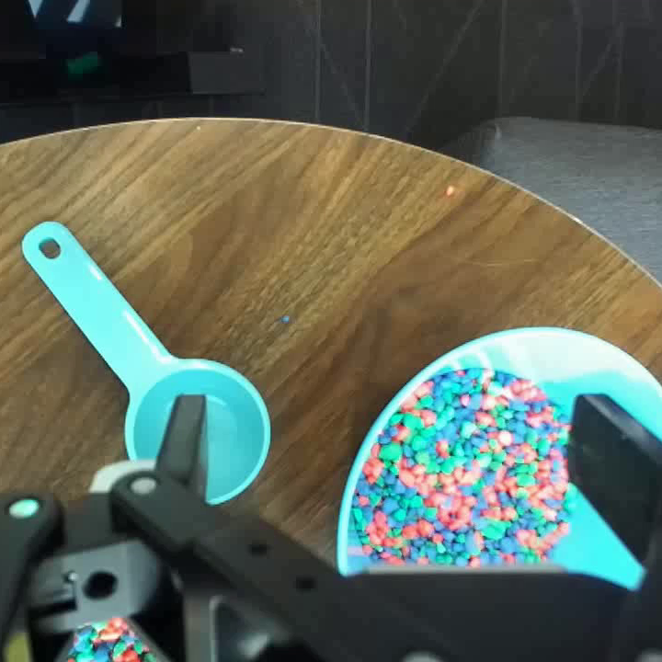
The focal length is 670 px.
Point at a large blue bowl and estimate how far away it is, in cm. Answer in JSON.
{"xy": [559, 357], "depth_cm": 30.6}
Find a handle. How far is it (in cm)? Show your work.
Position in the image: (106, 318)
Opposite edges: (31, 230), (155, 381)
Size in the image = sqrt((155 - 31)**2 + (381 - 230)**2) = 195 px
Actual size ~ 8.7 cm
Depth = focal length * actual size / size in the image = 670 * 8.7 / 195 = 29.9 cm
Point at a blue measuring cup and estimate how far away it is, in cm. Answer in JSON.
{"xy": [159, 375], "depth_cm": 30.3}
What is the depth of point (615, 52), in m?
1.44
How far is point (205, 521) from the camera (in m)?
0.10
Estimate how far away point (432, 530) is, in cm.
33.9
